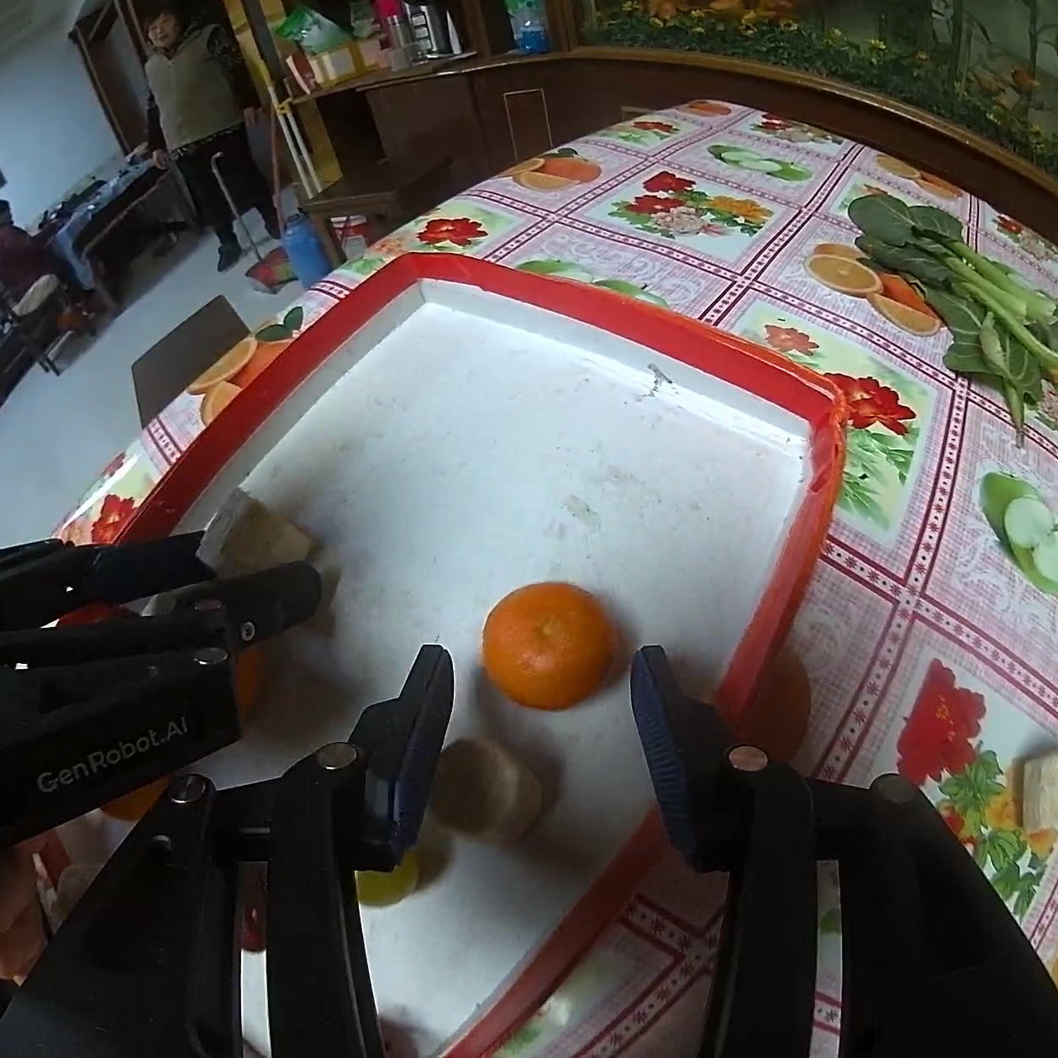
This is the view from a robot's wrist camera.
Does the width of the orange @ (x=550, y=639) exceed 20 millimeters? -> Yes.
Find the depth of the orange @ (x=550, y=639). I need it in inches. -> 4.7
